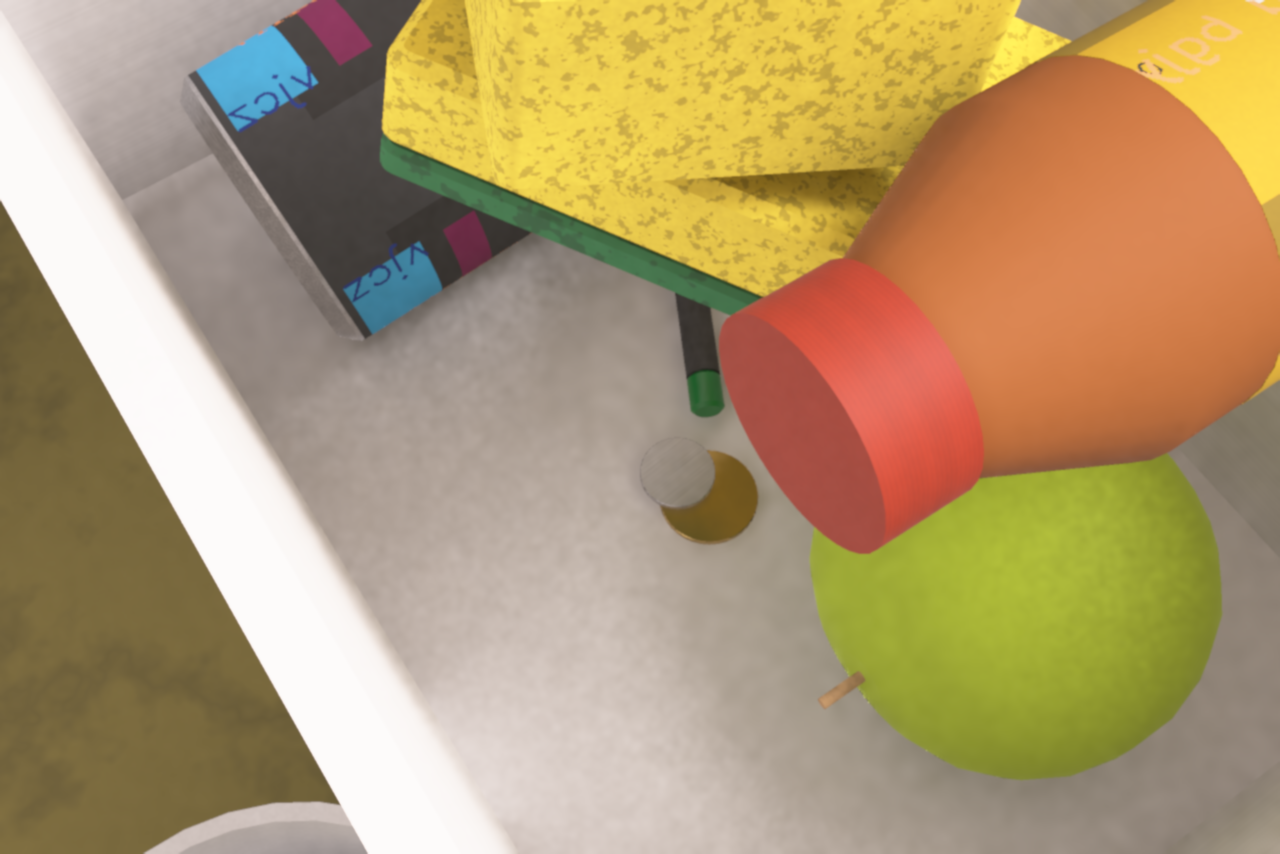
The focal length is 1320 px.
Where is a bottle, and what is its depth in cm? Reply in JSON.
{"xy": [1036, 280], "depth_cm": 13.3}
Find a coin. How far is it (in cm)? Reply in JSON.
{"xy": [677, 473], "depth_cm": 32.8}
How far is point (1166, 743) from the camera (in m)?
0.303
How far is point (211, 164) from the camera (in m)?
0.372
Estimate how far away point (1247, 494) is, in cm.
31.9
